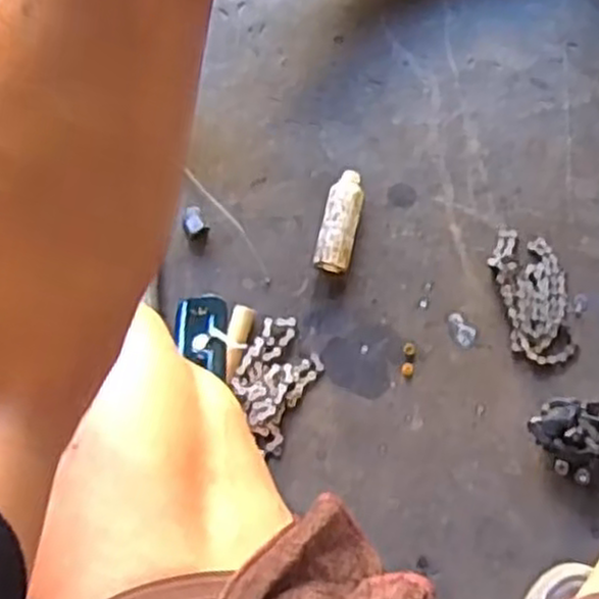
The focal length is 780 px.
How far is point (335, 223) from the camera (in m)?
0.88
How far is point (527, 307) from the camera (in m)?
0.88
